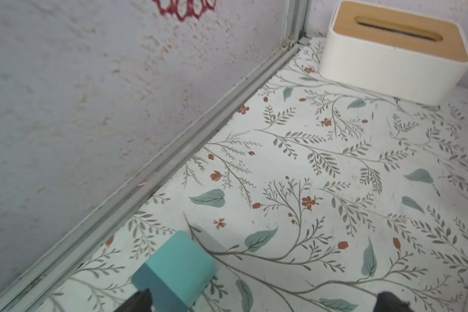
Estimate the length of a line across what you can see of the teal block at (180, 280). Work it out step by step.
Physical size ≈ 4.3 cm
Edges: (154, 254), (198, 298)
Size in the image = sqrt((198 - 154)^2 + (298 - 254)^2) = 62 px
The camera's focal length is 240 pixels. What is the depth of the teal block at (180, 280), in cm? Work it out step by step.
Depth = focal length * physical size / size in the image = 240 * 4.3 / 62 = 16.6 cm
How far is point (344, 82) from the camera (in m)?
0.34
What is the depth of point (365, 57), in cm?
31.2
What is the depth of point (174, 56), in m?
0.27
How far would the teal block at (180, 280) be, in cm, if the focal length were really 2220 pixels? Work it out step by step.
Depth = focal length * physical size / size in the image = 2220 * 4.3 / 62 = 154.0 cm
